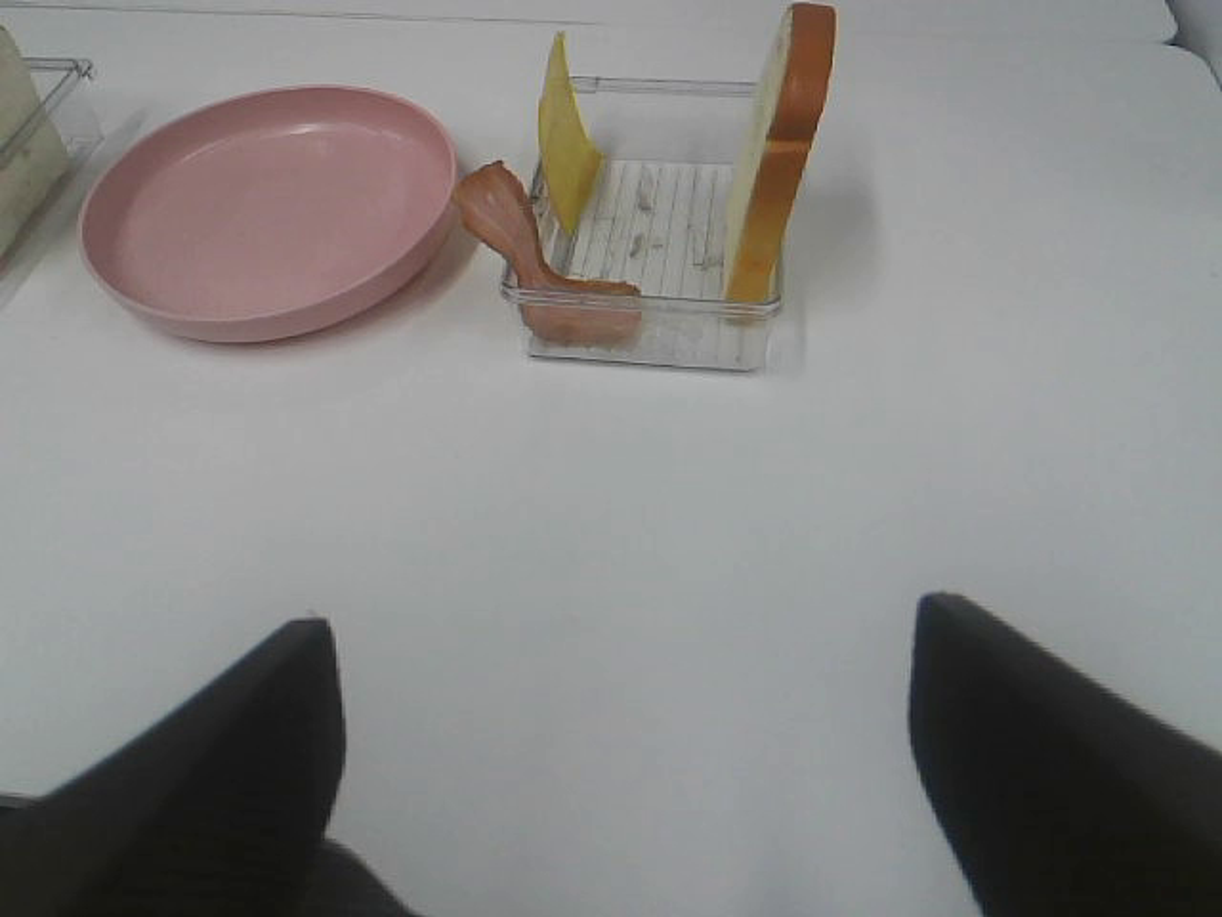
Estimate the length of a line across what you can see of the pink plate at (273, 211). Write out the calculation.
True span ≈ 19.7 cm
Opposite edges: (84, 252), (455, 178)
Span in the image = √((455 − 84)² + (252 − 178)²) = 378 px
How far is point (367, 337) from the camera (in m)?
0.50
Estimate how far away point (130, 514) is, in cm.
42.8
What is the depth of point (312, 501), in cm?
43.0
